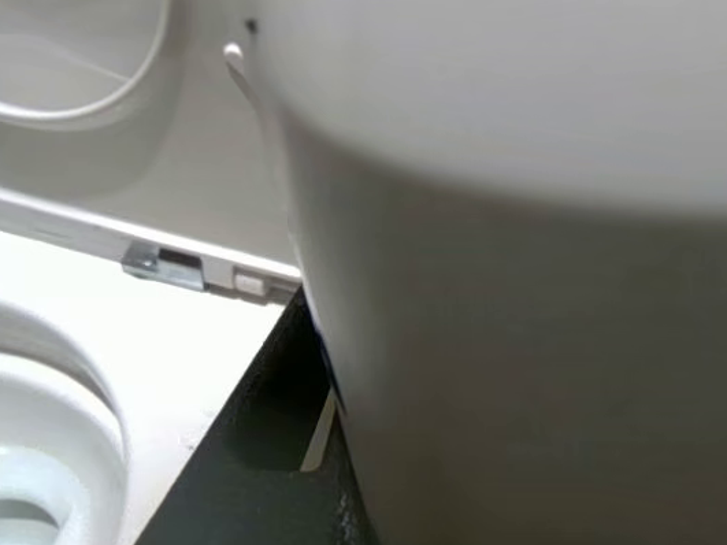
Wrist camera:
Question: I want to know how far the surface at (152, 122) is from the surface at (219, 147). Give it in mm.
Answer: Around 39 millimeters, point to point.

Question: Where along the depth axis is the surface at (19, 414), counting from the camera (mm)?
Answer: The camera is 678 millimeters from the surface at (19, 414).

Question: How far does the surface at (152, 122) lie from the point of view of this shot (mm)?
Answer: 526 millimeters, roughly.

